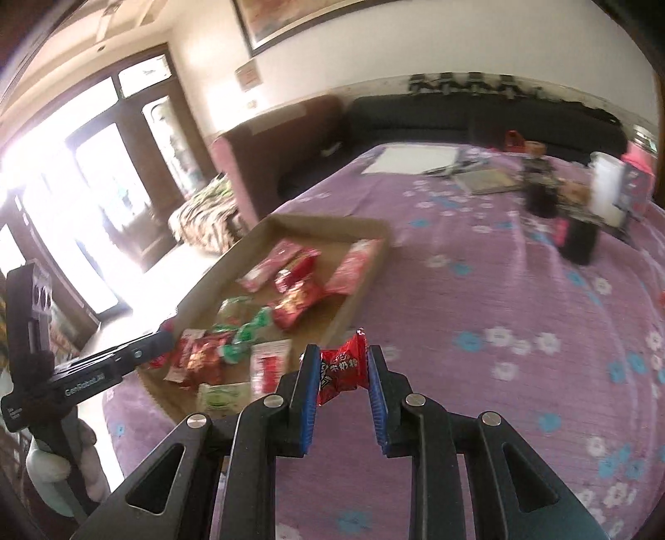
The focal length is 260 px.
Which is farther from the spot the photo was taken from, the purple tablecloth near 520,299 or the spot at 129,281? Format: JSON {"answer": "spot at 129,281"}
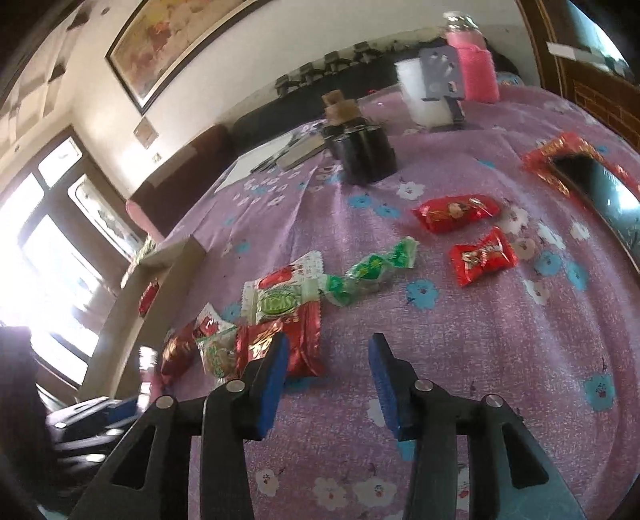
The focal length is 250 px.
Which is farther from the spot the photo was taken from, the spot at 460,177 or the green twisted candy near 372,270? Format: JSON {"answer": "spot at 460,177"}
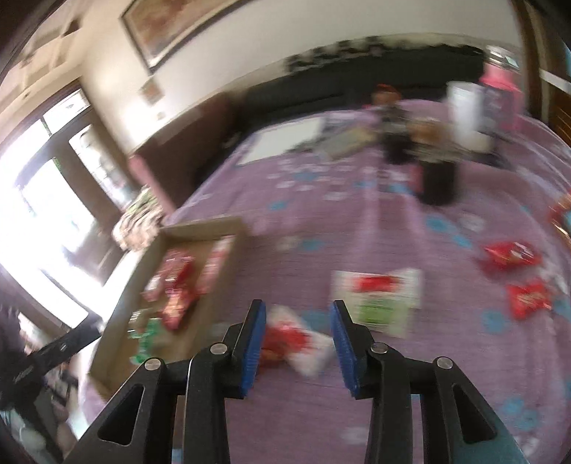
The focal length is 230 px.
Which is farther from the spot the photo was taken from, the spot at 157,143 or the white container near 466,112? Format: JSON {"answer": "spot at 157,143"}
